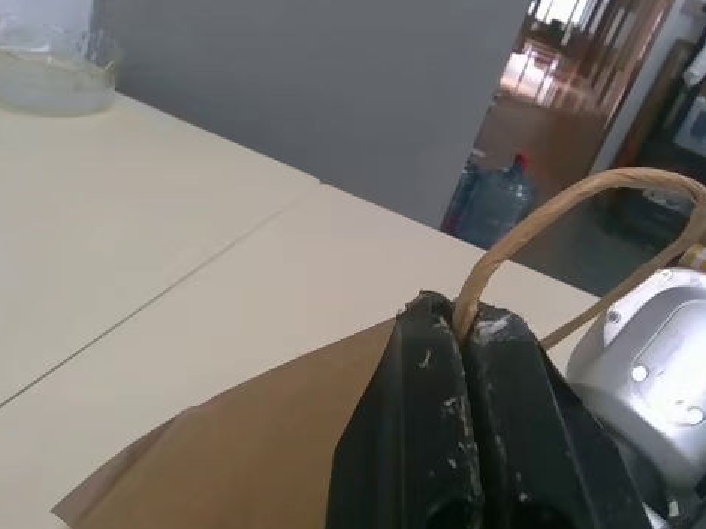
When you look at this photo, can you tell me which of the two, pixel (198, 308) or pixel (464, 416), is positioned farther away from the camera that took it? pixel (198, 308)
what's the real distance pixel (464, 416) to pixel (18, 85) ~66.9 centimetres
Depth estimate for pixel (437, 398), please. ~6.6 centimetres
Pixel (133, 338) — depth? ~38.1 centimetres
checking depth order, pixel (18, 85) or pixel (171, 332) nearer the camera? pixel (171, 332)
